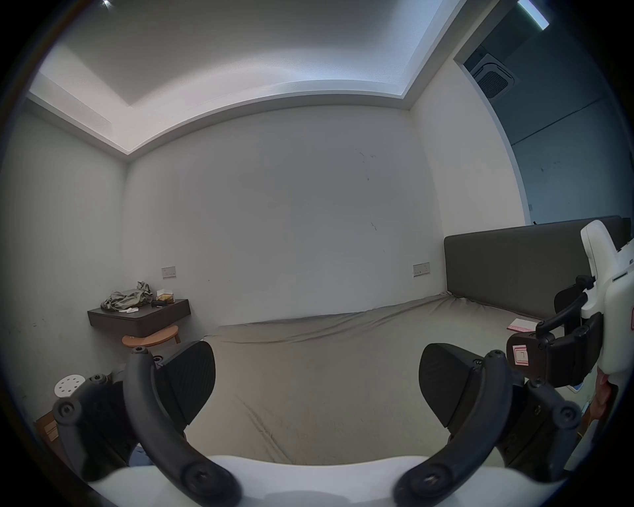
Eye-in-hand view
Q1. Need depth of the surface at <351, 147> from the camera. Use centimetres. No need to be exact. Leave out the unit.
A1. 142

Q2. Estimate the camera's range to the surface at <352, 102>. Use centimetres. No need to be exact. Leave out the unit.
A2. 139

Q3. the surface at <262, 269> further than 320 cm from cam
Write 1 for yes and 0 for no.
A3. 0

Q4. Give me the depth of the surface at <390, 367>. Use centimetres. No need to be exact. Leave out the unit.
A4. 65

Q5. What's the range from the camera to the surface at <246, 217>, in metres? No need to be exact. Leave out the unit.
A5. 1.38

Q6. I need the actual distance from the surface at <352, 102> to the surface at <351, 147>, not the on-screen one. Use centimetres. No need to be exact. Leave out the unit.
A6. 54

